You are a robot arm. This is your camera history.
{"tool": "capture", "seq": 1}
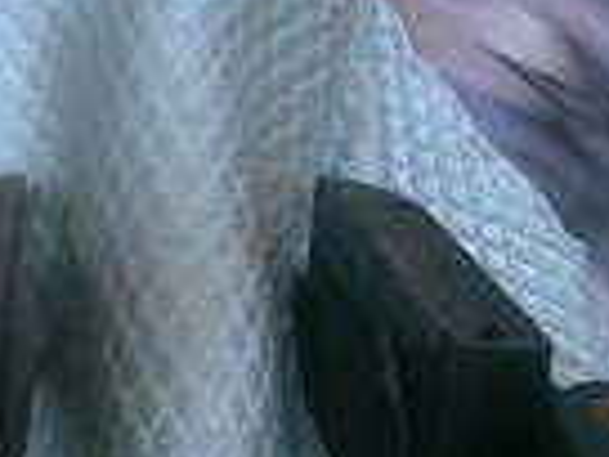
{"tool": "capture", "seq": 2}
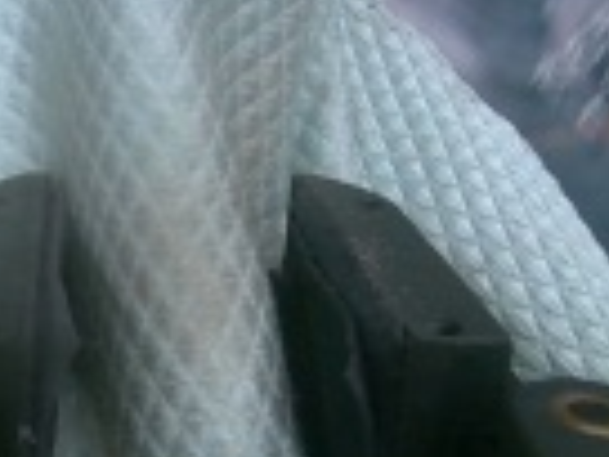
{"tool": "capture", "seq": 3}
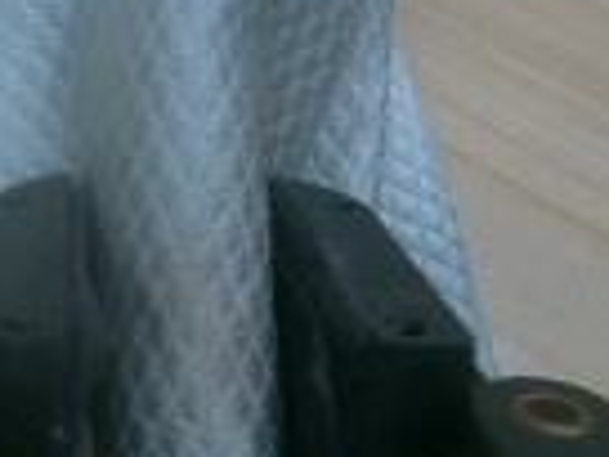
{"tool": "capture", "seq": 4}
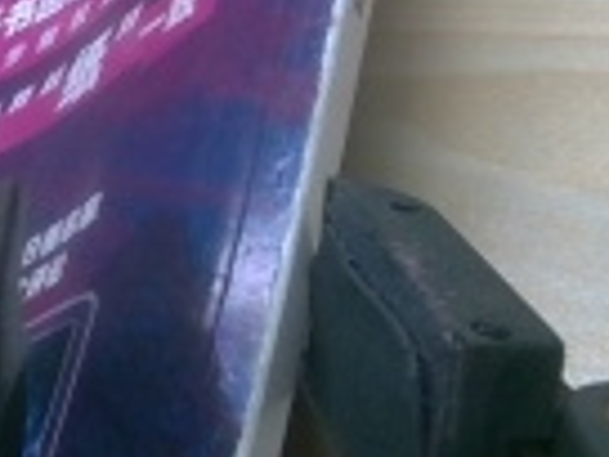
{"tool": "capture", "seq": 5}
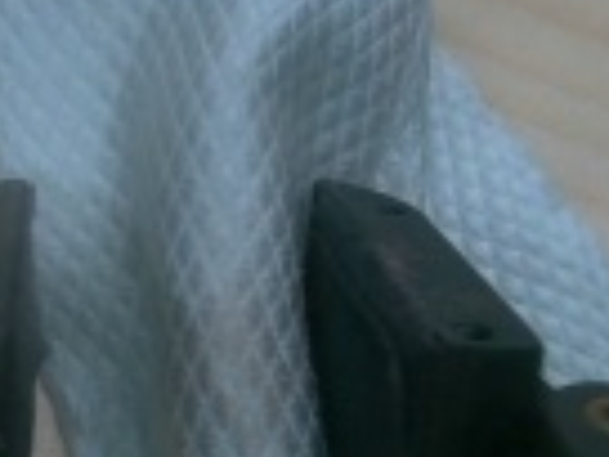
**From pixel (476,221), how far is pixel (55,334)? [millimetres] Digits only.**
48

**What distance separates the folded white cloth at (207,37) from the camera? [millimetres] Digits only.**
97

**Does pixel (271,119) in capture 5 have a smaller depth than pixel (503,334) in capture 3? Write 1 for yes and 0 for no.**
1

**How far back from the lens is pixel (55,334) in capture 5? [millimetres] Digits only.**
97

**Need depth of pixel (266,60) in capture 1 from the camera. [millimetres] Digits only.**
93

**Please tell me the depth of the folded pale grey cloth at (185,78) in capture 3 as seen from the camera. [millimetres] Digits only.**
84

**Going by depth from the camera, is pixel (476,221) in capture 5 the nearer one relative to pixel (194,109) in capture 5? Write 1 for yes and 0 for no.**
0

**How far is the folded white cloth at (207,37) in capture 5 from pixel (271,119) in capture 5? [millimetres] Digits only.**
11

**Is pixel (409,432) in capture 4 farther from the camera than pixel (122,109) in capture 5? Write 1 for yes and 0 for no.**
0

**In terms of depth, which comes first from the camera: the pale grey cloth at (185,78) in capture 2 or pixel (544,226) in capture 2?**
pale grey cloth at (185,78) in capture 2

